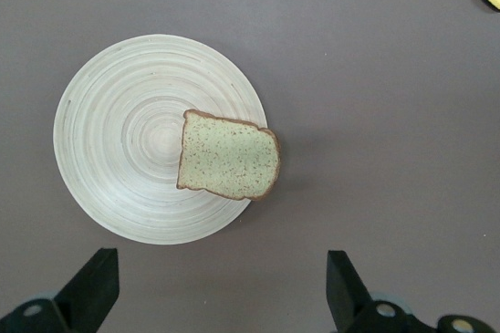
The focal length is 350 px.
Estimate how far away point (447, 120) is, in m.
0.527
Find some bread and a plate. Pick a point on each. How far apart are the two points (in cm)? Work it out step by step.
Bread: at (230, 156), depth: about 48.7 cm
Plate: at (122, 105), depth: about 50.5 cm
Offset across the image: about 17.0 cm
Depth offset = 50.5 - 48.7 = 1.8 cm
Total distance = sqrt(offset across the image^2 + depth offset^2) = sqrt(17.0^2 + 1.8^2) = 17.1 cm
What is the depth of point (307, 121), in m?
0.527
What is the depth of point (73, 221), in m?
0.548
